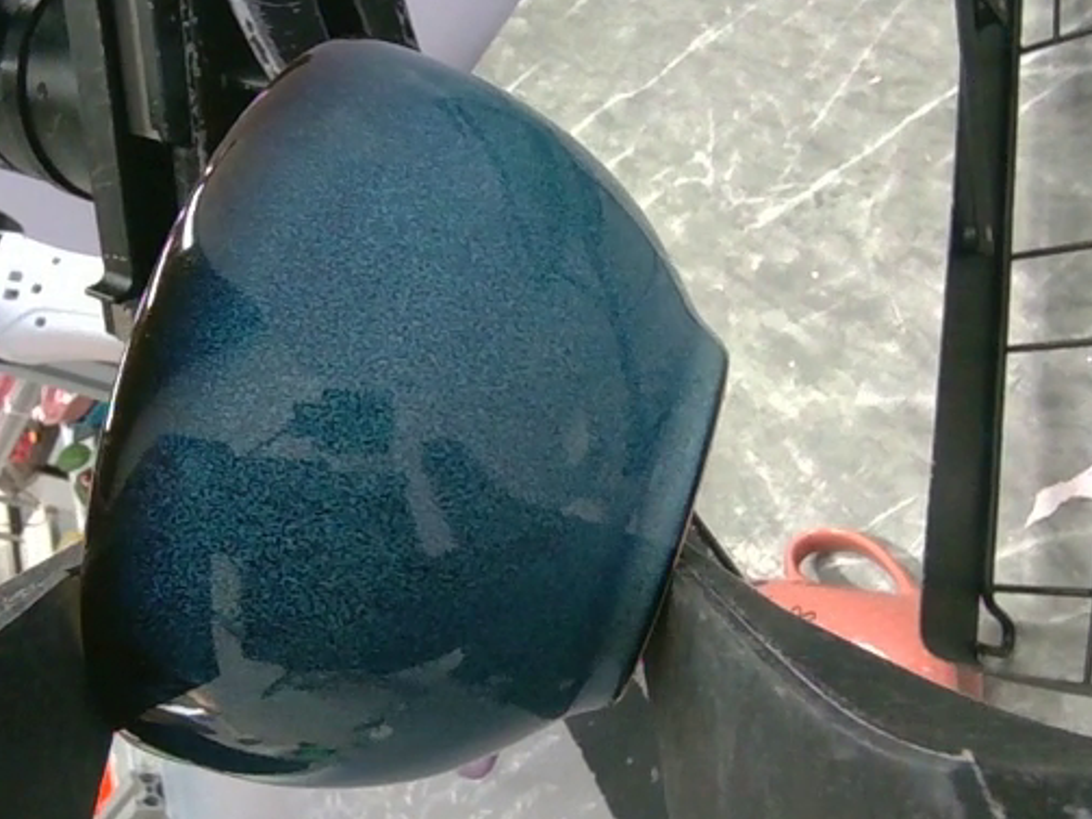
Q: Set the gripper width for the dark blue bowl: how wide is it?
[A] 249 millimeters [B] 134 millimeters [C] 72 millimeters
A: [C] 72 millimeters
Q: Tell me the distance from the camera to the dark blue bowl.
[A] 53 millimeters [B] 434 millimeters [C] 107 millimeters [D] 215 millimeters
A: [C] 107 millimeters
